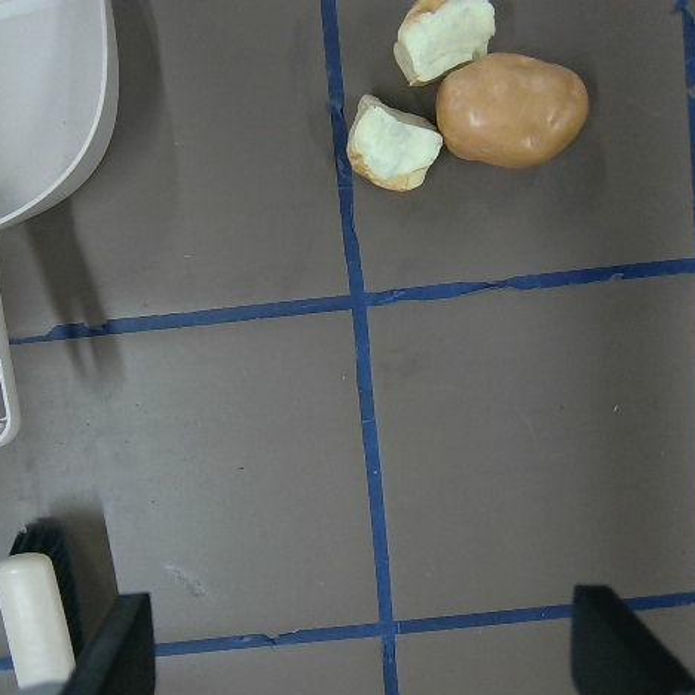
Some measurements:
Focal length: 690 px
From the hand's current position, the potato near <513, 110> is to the right.
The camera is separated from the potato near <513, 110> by 42.3 centimetres.
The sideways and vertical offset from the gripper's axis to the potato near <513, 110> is 11.4 centimetres to the right and 17.8 centimetres up.
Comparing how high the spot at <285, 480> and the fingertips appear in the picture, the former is higher.
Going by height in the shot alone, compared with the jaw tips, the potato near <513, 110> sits higher.
